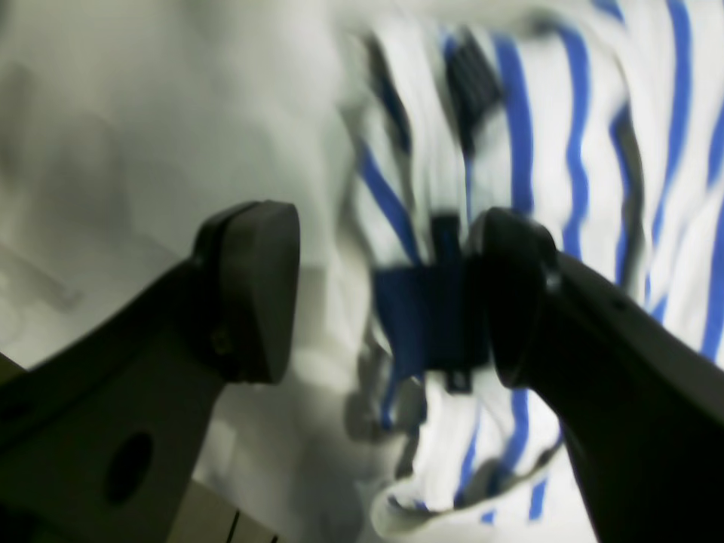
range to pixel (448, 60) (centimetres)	17
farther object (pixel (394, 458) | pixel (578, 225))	pixel (394, 458)
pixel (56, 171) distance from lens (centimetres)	20
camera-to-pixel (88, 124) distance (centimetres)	19
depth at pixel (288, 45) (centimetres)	18
